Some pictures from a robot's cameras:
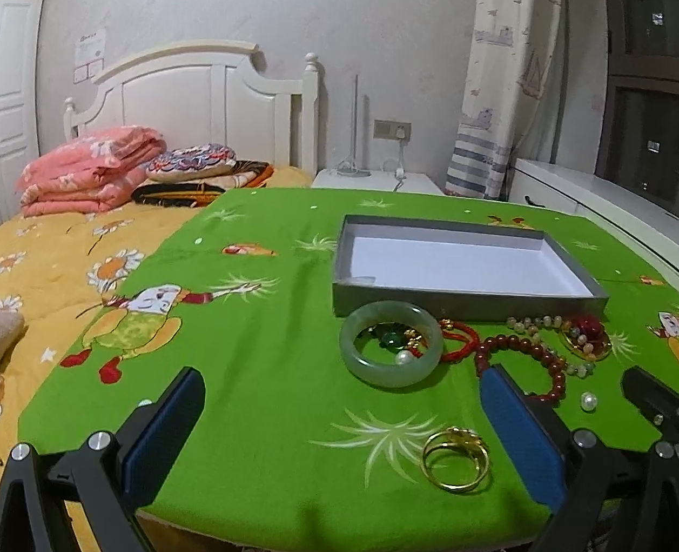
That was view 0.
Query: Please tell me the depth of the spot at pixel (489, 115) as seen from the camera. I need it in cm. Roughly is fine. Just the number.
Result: 109
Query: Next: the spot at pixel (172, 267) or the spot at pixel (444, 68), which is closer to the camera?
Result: spot at pixel (172, 267)
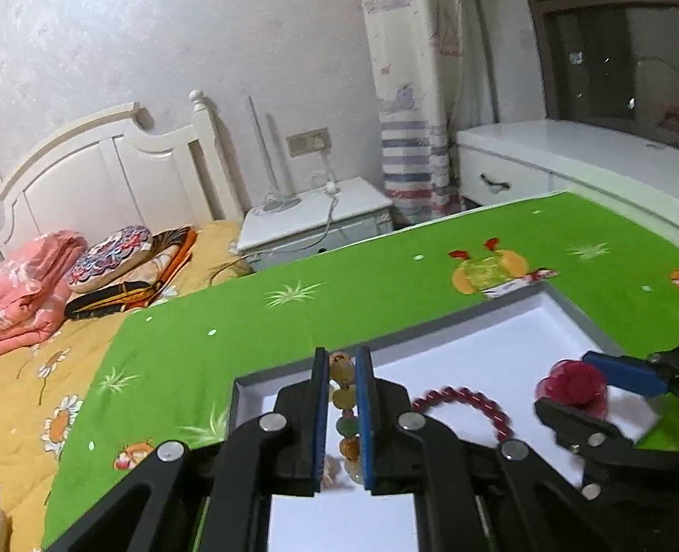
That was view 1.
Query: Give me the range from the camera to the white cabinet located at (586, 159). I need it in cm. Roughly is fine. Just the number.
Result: 45
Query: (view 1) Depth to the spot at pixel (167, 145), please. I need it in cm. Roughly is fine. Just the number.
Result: 115
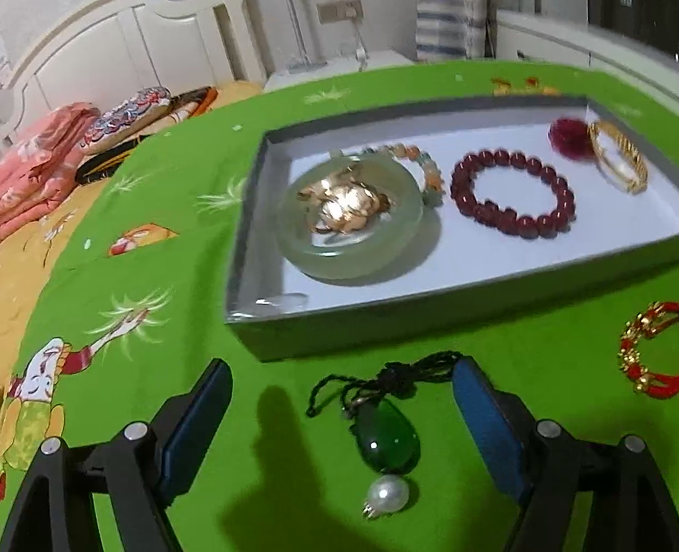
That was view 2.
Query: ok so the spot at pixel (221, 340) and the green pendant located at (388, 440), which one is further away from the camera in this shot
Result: spot at pixel (221, 340)
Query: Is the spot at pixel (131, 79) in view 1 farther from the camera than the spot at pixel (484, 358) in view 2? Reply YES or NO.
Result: YES
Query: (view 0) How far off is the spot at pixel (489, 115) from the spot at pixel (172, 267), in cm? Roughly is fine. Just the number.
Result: 123
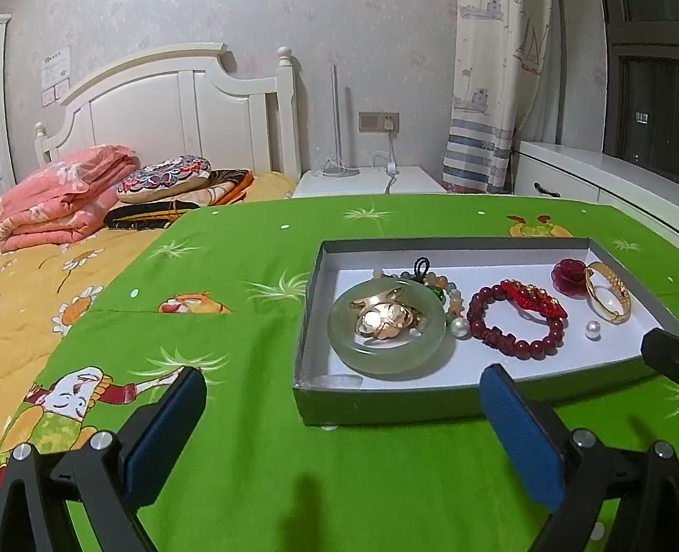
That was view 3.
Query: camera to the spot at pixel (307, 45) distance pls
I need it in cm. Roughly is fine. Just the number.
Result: 115
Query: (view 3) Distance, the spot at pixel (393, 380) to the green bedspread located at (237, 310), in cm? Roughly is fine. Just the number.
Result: 14
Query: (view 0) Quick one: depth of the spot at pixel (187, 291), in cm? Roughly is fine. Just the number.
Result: 32
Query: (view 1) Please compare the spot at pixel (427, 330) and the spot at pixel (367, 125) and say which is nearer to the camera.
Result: spot at pixel (427, 330)
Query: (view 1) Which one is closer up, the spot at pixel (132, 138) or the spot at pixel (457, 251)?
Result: spot at pixel (457, 251)
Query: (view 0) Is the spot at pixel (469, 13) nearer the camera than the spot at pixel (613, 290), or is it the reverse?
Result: spot at pixel (613, 290)
